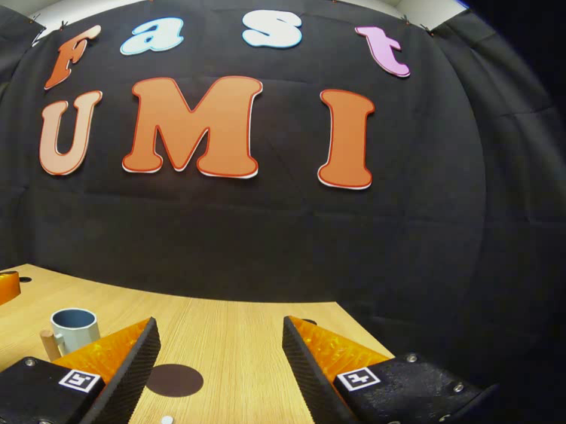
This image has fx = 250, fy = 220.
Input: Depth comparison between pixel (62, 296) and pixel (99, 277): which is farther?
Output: Pixel (99, 277)
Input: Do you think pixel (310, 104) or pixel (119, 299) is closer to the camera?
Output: Pixel (119, 299)
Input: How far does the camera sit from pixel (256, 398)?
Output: 0.245 metres
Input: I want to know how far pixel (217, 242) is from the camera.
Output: 0.600 metres
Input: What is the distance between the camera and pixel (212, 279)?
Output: 0.610 metres
